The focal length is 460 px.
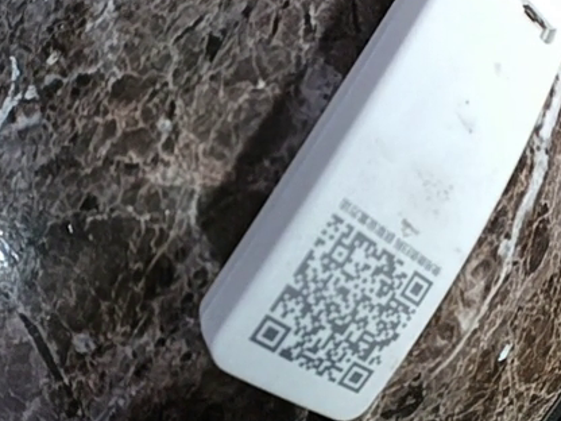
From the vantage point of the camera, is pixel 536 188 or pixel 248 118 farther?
pixel 536 188

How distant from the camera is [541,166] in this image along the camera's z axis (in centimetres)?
11.4

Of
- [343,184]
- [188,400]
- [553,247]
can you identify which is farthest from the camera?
[553,247]

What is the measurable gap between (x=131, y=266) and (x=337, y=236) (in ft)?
0.136

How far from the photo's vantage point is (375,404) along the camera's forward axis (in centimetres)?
11.0

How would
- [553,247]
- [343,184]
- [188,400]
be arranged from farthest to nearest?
[553,247], [188,400], [343,184]

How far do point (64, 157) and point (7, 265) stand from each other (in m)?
0.025

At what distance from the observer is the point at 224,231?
9.3 centimetres

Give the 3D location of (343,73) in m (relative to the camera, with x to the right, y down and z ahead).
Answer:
(0.013, -0.029, 0.094)

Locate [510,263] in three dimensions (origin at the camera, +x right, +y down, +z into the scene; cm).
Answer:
(6.3, 1.5, 11.5)

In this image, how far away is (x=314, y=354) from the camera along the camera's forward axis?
0.078 metres

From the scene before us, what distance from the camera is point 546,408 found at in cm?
13.3

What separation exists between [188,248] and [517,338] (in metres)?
0.098

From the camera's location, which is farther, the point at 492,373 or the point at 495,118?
the point at 492,373

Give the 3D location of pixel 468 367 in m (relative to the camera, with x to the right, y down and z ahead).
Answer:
(0.052, 0.044, 0.117)

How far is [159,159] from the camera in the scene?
0.087 meters

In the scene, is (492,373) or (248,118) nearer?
(248,118)

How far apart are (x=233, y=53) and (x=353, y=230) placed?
4.2cm

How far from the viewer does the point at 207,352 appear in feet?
0.313

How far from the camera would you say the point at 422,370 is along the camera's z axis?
0.112 meters

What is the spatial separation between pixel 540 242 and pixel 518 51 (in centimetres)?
6.0

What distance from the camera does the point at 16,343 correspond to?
84 millimetres
